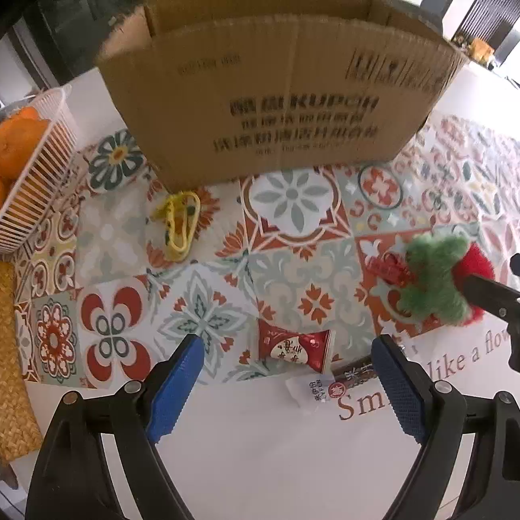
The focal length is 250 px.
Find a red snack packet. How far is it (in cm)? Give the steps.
Location: (278, 343)
Opposite edges: (258, 341), (328, 352)
Span in pixels = √((328 − 258)² + (352 − 341)²) = 71 px
Real span ≈ 5.3 cm
Distance = focal length × real span / span in pixels = 250 × 5.3 / 71 = 18.7 cm
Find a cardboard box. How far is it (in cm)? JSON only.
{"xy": [222, 93], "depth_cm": 10.9}
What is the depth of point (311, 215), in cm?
21.1
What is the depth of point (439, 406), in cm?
6.1
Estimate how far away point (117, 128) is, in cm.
21.8
